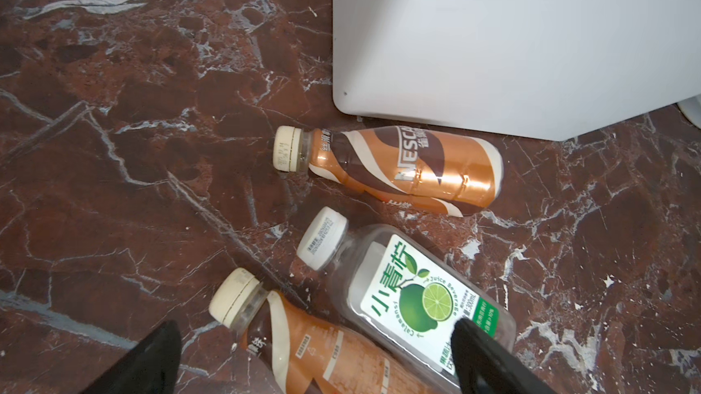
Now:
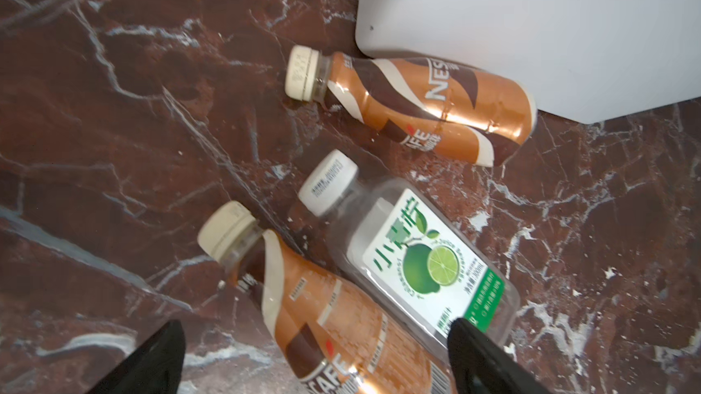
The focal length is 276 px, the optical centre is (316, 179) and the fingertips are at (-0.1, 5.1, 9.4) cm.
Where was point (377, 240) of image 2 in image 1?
[372, 287]
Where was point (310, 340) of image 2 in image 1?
out of view
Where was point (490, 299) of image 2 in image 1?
[487, 328]
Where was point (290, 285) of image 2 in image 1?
[296, 343]
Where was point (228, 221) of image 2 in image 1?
[236, 289]
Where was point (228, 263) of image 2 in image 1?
[238, 327]
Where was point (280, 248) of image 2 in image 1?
[284, 309]
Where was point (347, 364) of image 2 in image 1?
out of view
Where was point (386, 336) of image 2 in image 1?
[389, 381]
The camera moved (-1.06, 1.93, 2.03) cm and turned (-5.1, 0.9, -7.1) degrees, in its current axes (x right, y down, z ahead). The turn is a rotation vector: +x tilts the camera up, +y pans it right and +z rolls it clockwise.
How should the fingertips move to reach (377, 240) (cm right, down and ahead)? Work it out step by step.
Match in image 1: (372, 287)
Lens distortion: small, but non-square pixels can throw off triangulation
Estimated depth ≈ 16.2 cm
Right of the camera ≈ 3.6 cm
Down from the camera ≈ 3.3 cm
Offset = (right, down, depth) − fingertips = (3.6, 3.3, 16.2) − (-0.1, 5.1, 9.4) = (3.7, -1.8, 6.8) cm
Between the fingers? no
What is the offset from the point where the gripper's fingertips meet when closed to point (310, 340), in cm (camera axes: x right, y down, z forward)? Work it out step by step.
Match in image 1: out of view, so can't triangulate
Estimated depth ≈ 13.7 cm
Right of the camera ≈ -0.3 cm
Down from the camera ≈ 7.4 cm
Offset = (right, down, depth) − fingertips = (-0.3, 7.4, 13.7) − (-0.1, 5.1, 9.4) = (-0.2, 2.3, 4.3) cm
Between the fingers? no
